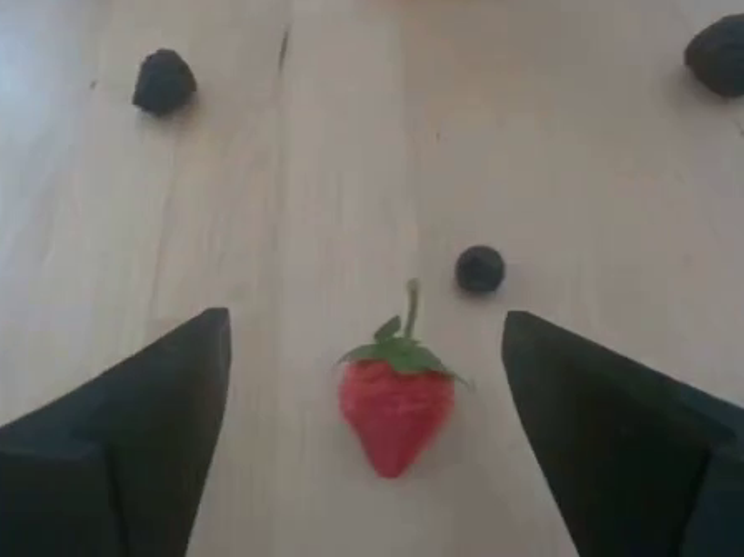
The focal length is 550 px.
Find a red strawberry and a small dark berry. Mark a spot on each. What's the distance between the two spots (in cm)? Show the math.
Red strawberry: at (396, 411), depth ≈ 13.4 cm
Small dark berry: at (480, 270), depth ≈ 16.5 cm
Offset in the image plane ≈ 4.5 cm
Depth offset = 16.5 - 13.4 = 3.1 cm
Total distance = √(offset in the image plane² + depth offset²) = √(4.5² + 3.1²) = 5.5 cm
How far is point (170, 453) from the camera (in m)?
0.075
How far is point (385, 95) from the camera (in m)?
0.207
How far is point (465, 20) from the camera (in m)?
0.218
